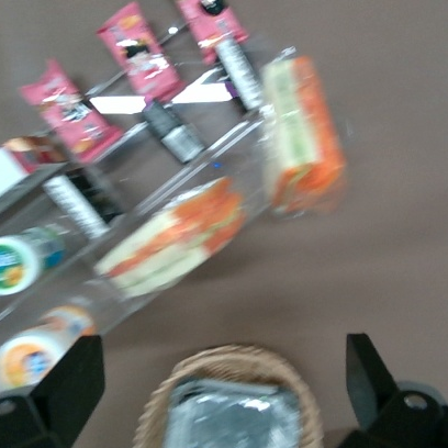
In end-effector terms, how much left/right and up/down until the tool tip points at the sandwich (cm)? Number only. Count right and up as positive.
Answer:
4.8, 7.6
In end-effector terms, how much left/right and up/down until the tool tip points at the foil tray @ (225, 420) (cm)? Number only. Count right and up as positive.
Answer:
-2.9, -27.7
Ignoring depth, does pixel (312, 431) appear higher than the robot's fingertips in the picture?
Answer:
no
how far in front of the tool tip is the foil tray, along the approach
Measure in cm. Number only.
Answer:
34.1
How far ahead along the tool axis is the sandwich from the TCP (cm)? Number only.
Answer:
19.9
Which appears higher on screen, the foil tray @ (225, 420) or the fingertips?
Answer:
the fingertips
